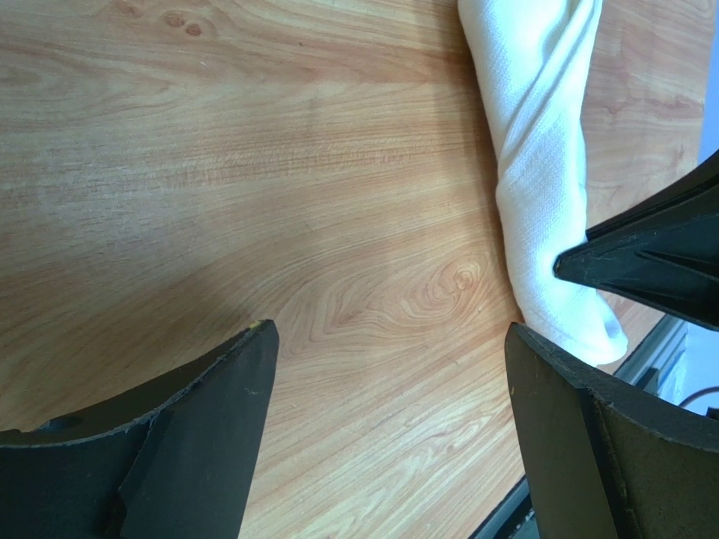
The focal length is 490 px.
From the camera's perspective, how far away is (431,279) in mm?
224

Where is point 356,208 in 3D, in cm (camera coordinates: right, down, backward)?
(-0.1, -2.3, -18.4)

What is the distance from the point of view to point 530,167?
223mm

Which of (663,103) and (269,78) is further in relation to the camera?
(663,103)

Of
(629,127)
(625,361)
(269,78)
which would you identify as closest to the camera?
(269,78)

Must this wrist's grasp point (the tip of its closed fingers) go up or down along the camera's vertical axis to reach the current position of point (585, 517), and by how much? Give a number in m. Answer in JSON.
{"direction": "down", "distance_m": 0.025}

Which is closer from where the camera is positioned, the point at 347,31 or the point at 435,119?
the point at 347,31

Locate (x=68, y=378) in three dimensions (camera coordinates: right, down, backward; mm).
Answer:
(-71, 27, -123)

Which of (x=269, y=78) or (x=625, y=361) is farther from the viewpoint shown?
(x=625, y=361)

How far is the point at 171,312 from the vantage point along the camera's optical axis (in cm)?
13.9

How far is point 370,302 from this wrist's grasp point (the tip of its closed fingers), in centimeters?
4.9

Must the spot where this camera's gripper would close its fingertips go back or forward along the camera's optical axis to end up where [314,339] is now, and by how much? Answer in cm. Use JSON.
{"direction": "forward", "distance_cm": 3.0}

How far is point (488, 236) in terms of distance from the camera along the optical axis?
0.256 metres

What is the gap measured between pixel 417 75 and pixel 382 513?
7.66 inches

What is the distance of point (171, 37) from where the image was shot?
0.422 ft

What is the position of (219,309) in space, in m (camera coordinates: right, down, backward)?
(-0.042, 0.012, -0.150)

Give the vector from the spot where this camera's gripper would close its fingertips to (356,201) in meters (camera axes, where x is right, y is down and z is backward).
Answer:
(-0.011, -0.046, -0.035)

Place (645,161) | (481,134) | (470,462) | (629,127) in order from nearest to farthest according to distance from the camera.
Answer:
(481,134)
(470,462)
(629,127)
(645,161)

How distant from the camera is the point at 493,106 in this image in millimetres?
217

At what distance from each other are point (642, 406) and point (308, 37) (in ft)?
0.463

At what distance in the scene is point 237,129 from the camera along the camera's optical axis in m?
0.145

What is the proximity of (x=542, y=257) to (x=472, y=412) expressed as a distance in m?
0.096

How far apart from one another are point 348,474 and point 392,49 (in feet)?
0.562

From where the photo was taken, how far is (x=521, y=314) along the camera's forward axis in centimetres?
29.8

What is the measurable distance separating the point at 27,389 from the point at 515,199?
20.2cm

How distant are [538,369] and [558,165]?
139 millimetres

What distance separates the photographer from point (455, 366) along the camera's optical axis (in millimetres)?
251
